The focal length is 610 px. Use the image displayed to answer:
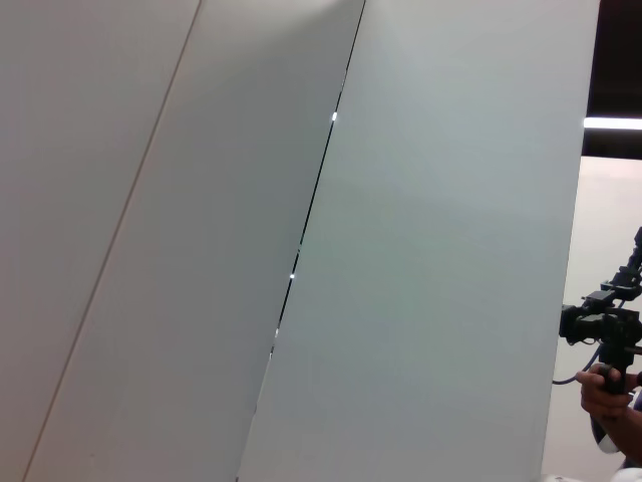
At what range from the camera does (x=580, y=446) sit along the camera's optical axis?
2.08m

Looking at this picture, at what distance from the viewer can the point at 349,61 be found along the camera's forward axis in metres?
1.08

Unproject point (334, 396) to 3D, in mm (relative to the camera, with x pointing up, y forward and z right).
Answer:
(-222, 887, 29)

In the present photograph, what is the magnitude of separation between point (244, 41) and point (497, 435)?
60.2 cm

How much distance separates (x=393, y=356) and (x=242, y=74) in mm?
444

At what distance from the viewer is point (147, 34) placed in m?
0.59

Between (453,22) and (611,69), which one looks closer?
(453,22)

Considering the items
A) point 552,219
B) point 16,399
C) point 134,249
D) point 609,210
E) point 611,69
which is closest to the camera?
point 16,399

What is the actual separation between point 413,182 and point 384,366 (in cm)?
29.2

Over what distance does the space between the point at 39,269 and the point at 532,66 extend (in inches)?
31.66

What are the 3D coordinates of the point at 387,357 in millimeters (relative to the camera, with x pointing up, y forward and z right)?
(-167, 887, 107)

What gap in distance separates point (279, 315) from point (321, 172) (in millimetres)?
251

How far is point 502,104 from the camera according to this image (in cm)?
97.3

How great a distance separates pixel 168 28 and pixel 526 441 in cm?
66.4

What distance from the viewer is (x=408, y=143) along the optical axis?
3.260 feet

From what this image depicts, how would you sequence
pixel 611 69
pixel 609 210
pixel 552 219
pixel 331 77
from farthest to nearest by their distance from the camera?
pixel 611 69 → pixel 609 210 → pixel 331 77 → pixel 552 219

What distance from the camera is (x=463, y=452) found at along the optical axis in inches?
32.27

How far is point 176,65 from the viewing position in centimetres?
63.4

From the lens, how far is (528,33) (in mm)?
1003

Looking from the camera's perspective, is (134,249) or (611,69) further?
(611,69)

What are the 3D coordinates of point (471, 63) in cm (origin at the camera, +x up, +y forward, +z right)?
(29.5, 101.2, 25.9)

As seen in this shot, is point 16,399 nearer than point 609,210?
Yes

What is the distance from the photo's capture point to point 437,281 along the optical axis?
0.91 metres
